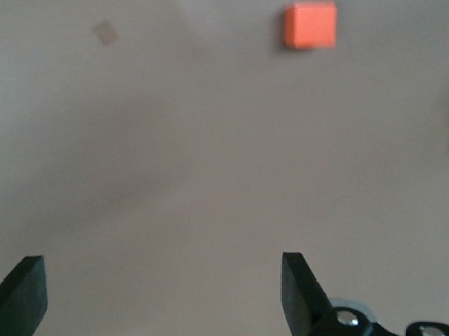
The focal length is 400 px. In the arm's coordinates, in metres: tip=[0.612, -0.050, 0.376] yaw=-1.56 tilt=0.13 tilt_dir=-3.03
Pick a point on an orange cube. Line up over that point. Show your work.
Orange cube: pixel (309, 21)
Going straight down, the gripper lands at: (179, 96)
Gap right in the image ≈ 0.161 m
Gap up in the image ≈ 0.096 m
Image right, in the arm's axes = (cos(yaw), sin(yaw)) = (cos(-1.56), sin(-1.56)) = (0.011, -1.000)
Image up, in the arm's axes = (-sin(yaw), cos(yaw)) = (1.000, 0.011)
Move = gap right × image right + gap up × image up = 0.161 × (0.011, -1.000) + 0.096 × (1.000, 0.011) = (0.098, -0.160) m
New position = tip + move = (0.612, -0.050) + (0.098, -0.160) = (0.710, -0.210) m
Length of the move = √(0.098² + (-0.160)²) = 0.188 m
Lined up before the move (within 0.02 m)? 0.188 ≥ 0.02, so no
